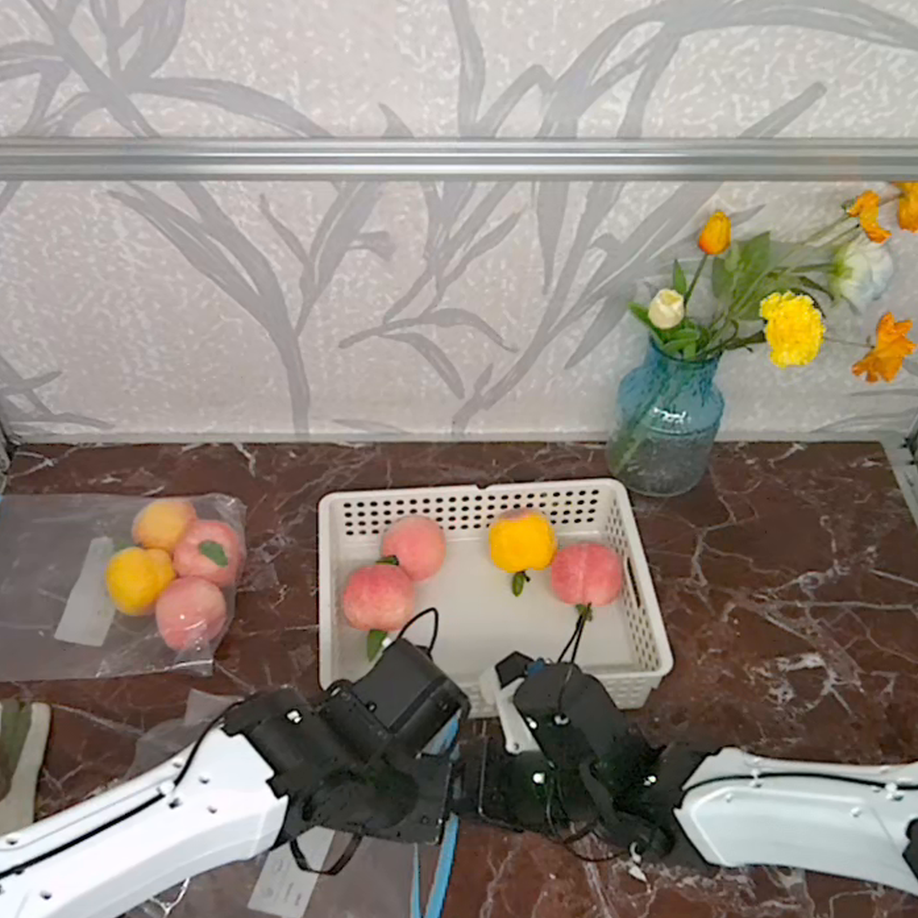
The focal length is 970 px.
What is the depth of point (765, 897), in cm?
87.4
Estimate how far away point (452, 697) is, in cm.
64.5
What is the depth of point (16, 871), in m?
0.457
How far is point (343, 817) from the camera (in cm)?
59.0
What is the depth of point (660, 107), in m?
0.948
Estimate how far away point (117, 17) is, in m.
0.880
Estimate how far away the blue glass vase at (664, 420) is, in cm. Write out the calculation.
Endpoints: (613, 408), (715, 433)
True size ≈ 12.0 cm
Size in pixels = √((715 − 613)² + (433 − 408)²) = 105 px
Depth = focal length × true size ÷ size in pixels = 970 × 12.0 ÷ 105 = 110.9 cm
